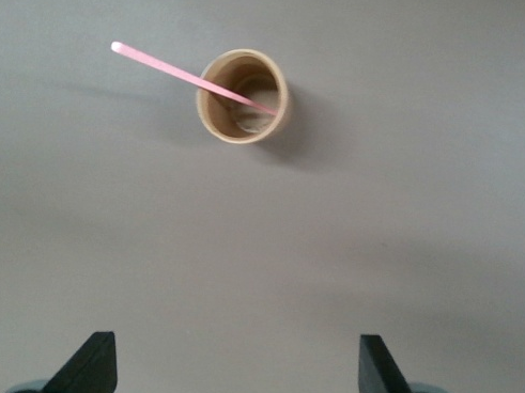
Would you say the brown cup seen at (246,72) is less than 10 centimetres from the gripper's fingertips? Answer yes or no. no
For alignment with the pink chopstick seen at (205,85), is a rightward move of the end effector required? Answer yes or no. no
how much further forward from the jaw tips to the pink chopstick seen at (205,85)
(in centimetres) 21.1
